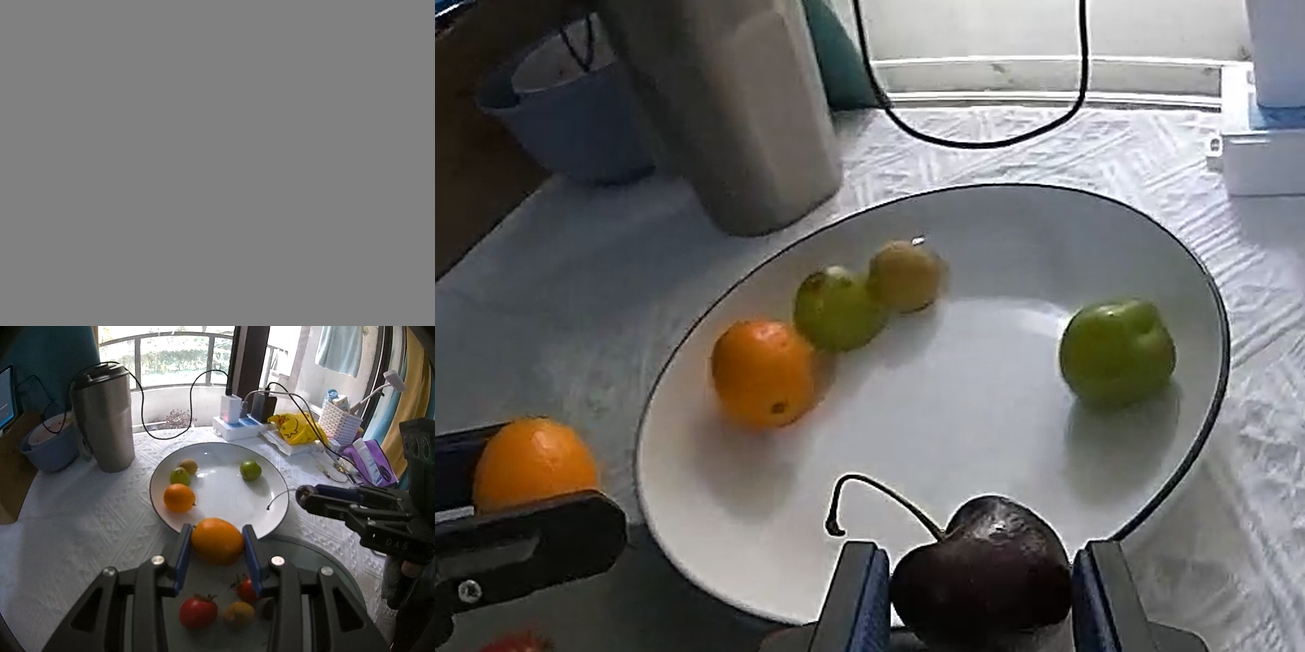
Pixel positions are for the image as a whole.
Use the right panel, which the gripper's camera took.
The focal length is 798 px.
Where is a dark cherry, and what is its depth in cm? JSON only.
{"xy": [984, 577], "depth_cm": 11.5}
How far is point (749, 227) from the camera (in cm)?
35.4
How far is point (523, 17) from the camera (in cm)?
43.6
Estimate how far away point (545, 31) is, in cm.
45.4
